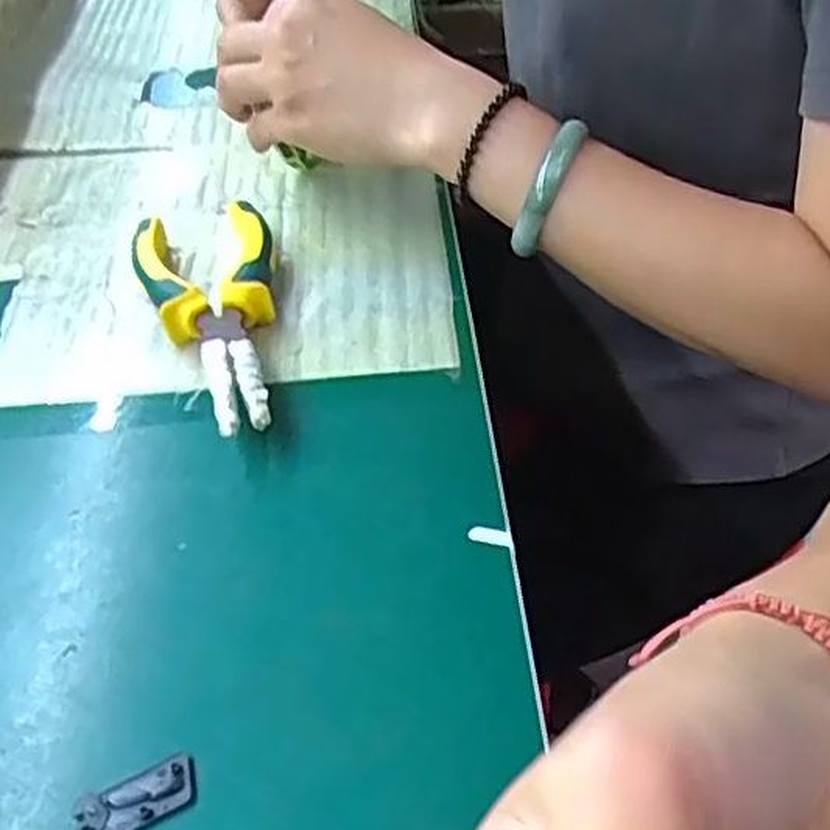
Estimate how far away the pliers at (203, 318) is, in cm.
42.4
